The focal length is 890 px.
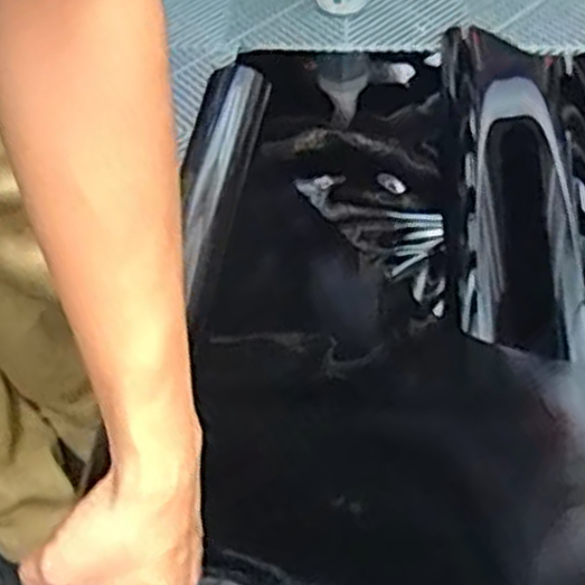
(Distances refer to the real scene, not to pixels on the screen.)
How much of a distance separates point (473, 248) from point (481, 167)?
13.2 centimetres

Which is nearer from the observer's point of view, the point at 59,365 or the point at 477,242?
the point at 59,365

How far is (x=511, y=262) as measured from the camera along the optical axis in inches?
46.39

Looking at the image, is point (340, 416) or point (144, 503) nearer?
point (144, 503)

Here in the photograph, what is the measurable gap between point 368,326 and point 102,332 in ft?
2.810

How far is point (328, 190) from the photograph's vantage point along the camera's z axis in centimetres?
130.2

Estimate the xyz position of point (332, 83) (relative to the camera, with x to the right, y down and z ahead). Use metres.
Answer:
(0.073, -0.379, 1.616)

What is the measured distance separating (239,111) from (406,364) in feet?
1.994

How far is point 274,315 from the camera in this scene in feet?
4.141

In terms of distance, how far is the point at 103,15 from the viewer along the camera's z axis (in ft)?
1.120

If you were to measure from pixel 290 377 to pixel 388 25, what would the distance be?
0.609 m

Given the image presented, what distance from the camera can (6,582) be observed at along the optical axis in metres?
0.936

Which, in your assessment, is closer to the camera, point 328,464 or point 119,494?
point 119,494

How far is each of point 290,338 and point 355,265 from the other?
138 millimetres

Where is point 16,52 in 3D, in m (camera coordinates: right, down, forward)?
(-0.108, -0.094, 0.349)

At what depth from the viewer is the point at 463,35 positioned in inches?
55.16

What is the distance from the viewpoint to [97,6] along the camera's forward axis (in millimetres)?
339

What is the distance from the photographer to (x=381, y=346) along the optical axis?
1.206 metres

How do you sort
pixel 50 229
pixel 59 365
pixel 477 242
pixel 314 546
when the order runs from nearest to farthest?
pixel 50 229 → pixel 59 365 → pixel 314 546 → pixel 477 242

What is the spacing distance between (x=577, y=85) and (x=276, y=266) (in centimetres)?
51.1

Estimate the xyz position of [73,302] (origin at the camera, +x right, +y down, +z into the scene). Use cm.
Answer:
(-9.5, 0.4, 38.6)

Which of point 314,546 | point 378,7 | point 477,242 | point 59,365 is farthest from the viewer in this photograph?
point 378,7

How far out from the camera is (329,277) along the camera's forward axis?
4.148 feet
